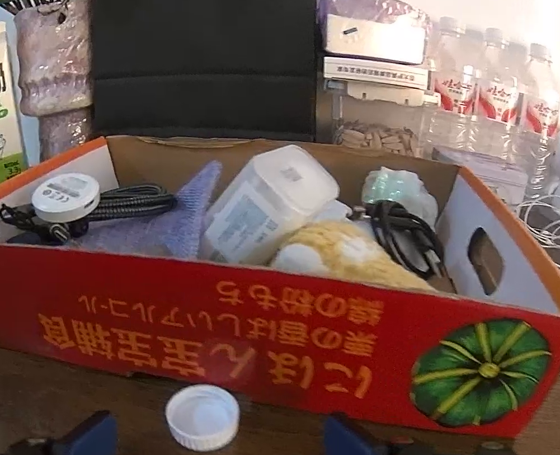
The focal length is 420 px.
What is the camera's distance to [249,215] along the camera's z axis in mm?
203

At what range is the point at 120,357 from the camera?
0.173m

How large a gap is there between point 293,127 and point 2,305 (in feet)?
1.118

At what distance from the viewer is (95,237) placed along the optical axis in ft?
0.742

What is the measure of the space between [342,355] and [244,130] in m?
0.343

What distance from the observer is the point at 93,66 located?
1.450 ft

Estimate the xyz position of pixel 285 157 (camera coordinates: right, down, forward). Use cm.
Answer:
(0.3, -3.8, 22.3)

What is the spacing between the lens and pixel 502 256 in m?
0.221

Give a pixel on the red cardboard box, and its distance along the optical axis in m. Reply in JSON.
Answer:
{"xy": [277, 347], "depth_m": 0.154}

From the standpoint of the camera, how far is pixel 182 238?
0.219m

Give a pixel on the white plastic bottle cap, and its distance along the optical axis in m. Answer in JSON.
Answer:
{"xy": [202, 417], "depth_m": 0.153}

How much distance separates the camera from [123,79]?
1.455ft

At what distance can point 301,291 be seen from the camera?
0.142 m

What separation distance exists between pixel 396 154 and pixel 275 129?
5.98 inches

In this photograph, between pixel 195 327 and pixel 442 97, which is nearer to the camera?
pixel 195 327

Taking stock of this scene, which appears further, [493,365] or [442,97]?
[442,97]

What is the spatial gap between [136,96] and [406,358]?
0.421m

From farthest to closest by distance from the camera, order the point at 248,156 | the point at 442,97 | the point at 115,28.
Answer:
the point at 442,97
the point at 115,28
the point at 248,156

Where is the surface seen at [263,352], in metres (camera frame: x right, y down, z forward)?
(-0.006, 0.049, 0.157)
